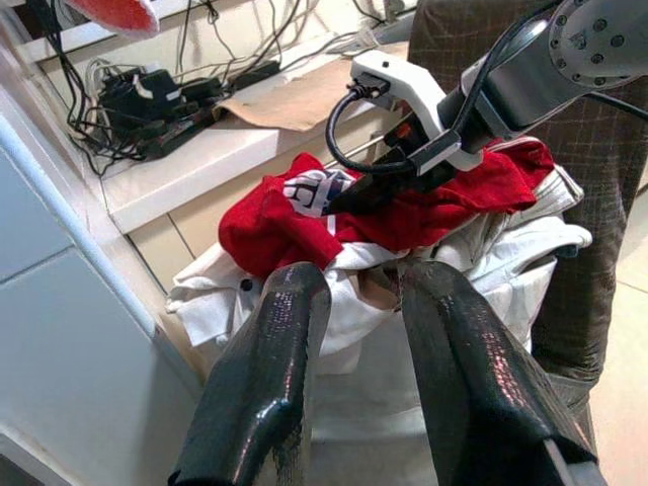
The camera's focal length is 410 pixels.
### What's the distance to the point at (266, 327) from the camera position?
0.068 m.

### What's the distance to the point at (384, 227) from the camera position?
0.339 m.

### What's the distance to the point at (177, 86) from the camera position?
0.899 m.

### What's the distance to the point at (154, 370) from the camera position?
0.384 m.

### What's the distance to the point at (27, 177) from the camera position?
0.275 m.

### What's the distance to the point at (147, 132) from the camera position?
0.735 m.

